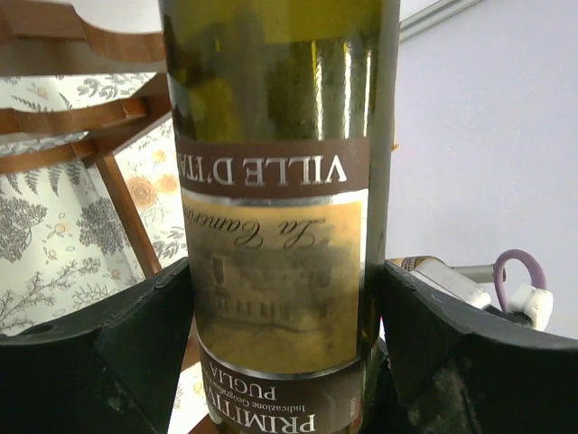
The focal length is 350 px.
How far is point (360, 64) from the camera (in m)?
0.090
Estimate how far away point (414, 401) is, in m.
0.100
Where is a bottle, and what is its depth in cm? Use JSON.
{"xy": [284, 122], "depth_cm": 8.7}
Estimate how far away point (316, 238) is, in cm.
9.6
